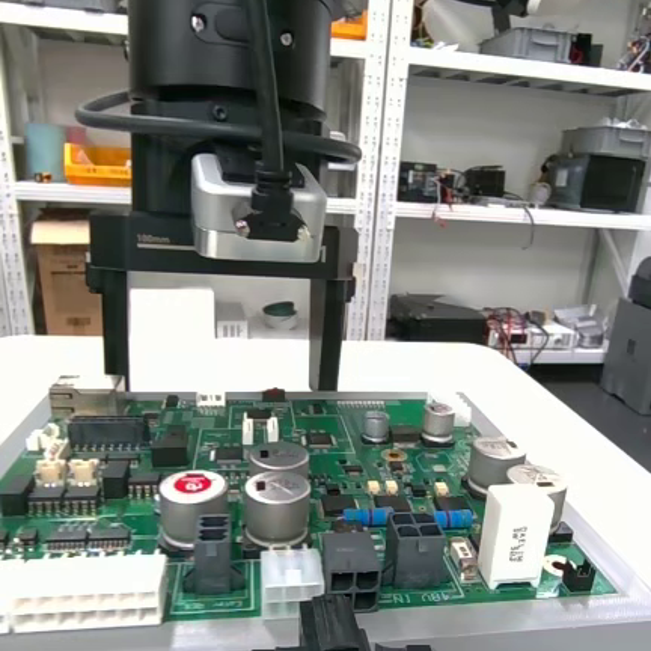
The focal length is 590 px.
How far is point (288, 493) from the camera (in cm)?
17.0
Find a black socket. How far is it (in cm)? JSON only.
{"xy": [351, 562], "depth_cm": 14.9}
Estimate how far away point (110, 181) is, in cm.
222.9
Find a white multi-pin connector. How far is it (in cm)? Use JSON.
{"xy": [74, 591], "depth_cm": 13.8}
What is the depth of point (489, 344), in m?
2.791
